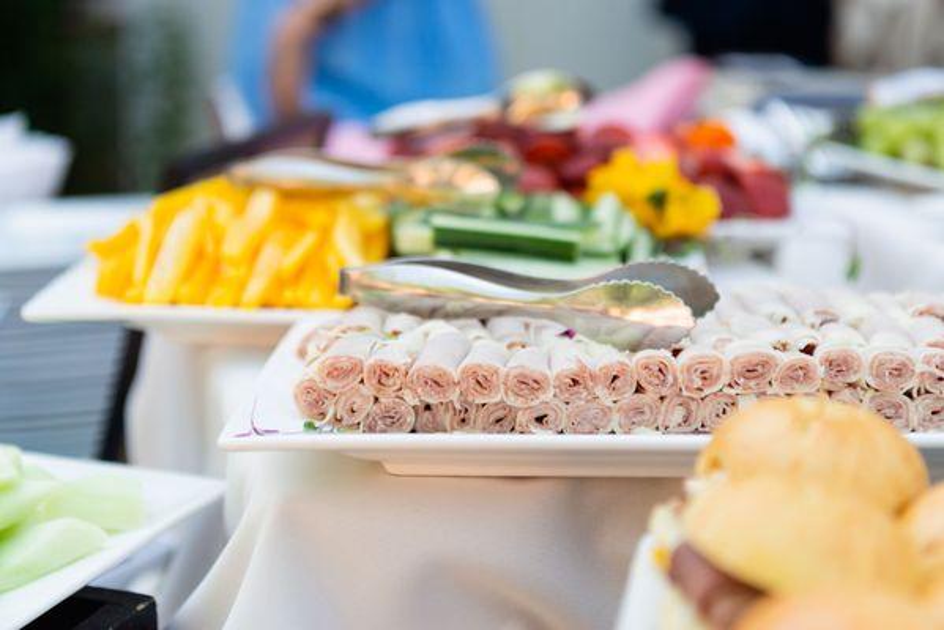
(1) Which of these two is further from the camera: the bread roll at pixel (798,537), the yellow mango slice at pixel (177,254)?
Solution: the yellow mango slice
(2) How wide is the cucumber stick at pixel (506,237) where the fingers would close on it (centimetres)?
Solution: ~2.0 cm
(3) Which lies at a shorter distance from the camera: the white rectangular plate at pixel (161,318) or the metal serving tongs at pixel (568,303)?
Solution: the metal serving tongs
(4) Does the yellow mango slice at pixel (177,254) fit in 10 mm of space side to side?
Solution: nope
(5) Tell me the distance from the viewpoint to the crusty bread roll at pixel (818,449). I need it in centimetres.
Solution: ~64.1 cm
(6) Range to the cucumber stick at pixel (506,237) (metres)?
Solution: ~1.043 m
